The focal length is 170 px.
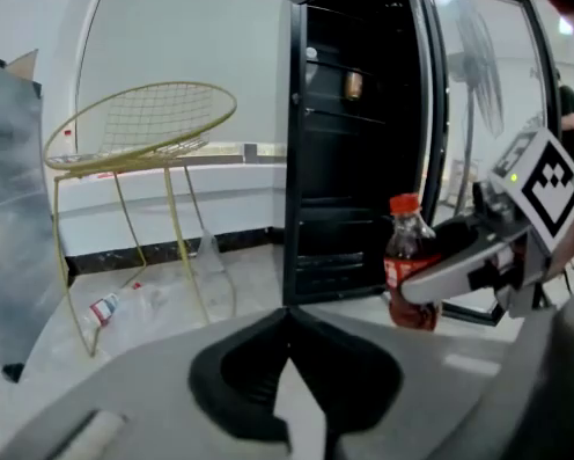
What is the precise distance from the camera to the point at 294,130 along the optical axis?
329mm

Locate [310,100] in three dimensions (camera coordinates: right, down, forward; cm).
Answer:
(9.1, -47.4, 54.3)

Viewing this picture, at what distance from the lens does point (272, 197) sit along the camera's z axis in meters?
0.82

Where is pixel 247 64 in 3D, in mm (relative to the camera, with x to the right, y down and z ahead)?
(-207, -892, 701)

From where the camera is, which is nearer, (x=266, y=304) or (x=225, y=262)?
(x=266, y=304)

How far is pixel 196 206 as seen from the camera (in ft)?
2.23

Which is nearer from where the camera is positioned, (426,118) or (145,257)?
(426,118)

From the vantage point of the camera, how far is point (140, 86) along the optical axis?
0.52 meters

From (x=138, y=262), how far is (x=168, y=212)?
0.974ft

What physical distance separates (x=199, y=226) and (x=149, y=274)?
316 millimetres

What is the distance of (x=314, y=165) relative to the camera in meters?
0.63

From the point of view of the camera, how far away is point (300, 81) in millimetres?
293

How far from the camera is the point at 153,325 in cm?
40.7

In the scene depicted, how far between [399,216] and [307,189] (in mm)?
520

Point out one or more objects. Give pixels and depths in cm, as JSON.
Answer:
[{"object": "fridge", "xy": [348, 159], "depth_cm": 63.4}]

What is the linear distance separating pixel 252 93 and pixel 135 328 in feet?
3.75

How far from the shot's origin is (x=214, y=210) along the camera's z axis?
2.378 ft
